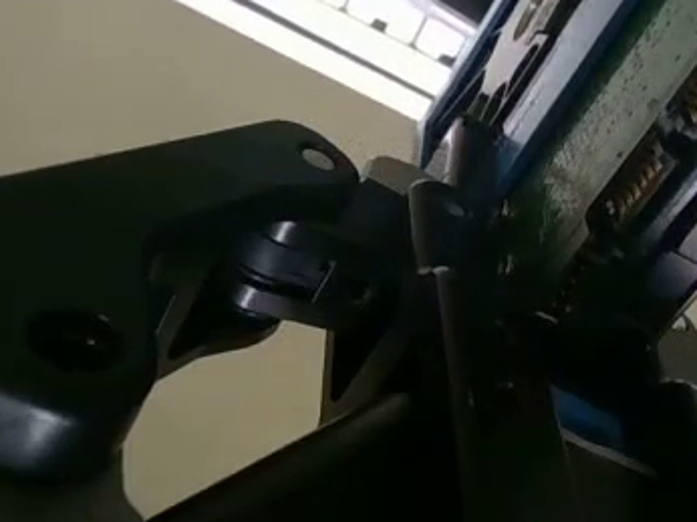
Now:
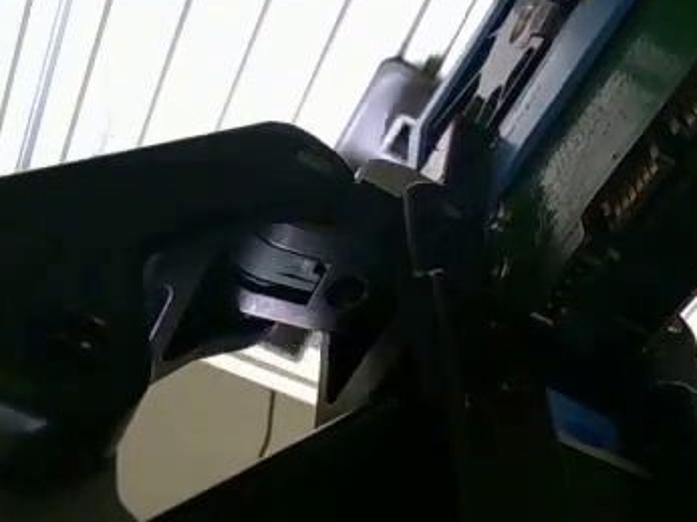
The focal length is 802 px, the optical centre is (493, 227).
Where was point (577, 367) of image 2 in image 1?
moved
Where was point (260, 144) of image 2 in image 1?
on the gripper
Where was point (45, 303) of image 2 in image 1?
on the gripper
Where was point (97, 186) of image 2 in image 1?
on the gripper
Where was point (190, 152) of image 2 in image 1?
on the gripper
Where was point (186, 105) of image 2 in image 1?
out of view
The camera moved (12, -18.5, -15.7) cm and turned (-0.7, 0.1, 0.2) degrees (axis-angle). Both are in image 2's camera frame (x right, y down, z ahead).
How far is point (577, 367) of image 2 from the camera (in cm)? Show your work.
Same point in image 1: it moved, so can't triangulate
Depth ~ 11.6 cm
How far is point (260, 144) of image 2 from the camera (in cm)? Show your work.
Same point in image 1: it moves with the camera, so can't triangulate
Depth ~ 10.6 cm
